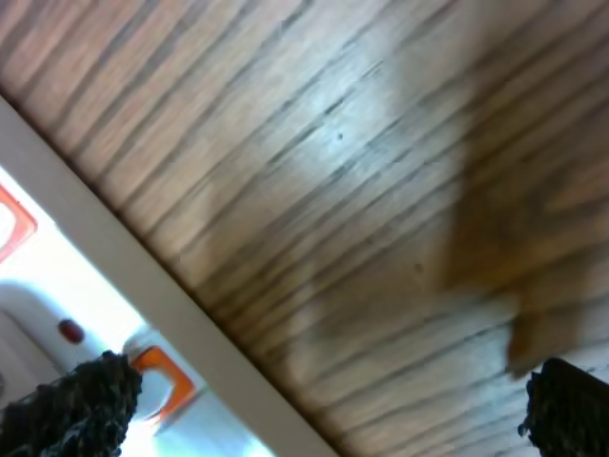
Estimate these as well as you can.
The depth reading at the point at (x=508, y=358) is 99mm.
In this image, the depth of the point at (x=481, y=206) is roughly 90mm.
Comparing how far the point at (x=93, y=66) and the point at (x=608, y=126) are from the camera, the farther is the point at (x=93, y=66).
